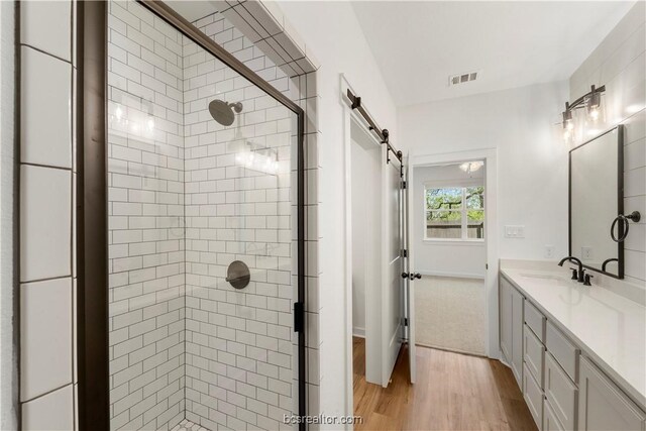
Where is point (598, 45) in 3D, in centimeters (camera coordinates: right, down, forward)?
(210, -130, 204)

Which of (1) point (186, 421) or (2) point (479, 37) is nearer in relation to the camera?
(1) point (186, 421)

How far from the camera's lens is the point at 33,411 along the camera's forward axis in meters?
0.35

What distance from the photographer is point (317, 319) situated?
1080mm

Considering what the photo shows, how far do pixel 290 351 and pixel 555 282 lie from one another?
2.30 m

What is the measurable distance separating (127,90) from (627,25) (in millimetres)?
2847

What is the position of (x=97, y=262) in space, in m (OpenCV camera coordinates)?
(-0.39, 0.08, 0.46)

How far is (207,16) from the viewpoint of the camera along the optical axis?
1278 millimetres

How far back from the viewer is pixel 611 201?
189 centimetres

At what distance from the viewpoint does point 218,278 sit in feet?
3.27

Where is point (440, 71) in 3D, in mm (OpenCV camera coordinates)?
(1032, -1267, 2340)

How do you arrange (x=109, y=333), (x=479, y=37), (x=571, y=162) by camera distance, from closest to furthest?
1. (x=109, y=333)
2. (x=479, y=37)
3. (x=571, y=162)

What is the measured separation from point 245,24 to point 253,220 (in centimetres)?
66

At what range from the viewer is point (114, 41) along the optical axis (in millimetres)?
633

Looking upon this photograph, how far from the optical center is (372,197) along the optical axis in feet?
7.76

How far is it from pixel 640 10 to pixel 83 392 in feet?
9.90

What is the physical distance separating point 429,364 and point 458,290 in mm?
2871

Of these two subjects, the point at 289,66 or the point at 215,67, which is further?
the point at 289,66

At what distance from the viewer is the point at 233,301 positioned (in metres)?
1.04

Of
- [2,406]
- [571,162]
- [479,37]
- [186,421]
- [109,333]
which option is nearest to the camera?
[2,406]

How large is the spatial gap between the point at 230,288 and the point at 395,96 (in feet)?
8.67

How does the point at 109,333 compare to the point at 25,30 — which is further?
the point at 109,333

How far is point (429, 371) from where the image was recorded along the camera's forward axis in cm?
249
